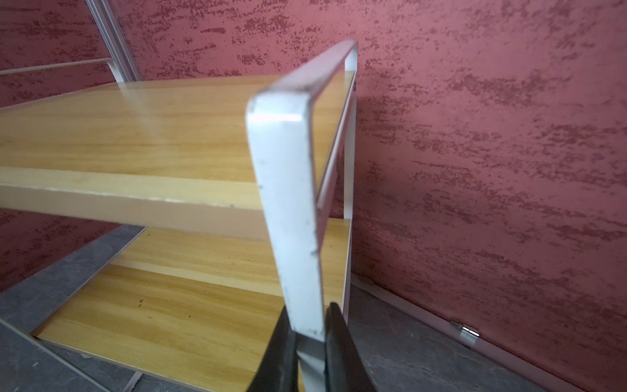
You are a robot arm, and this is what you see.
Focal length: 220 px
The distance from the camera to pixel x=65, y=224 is 54.0 cm.
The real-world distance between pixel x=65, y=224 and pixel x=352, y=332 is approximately 70.8 cm.
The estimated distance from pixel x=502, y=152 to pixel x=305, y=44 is 24.7 cm.
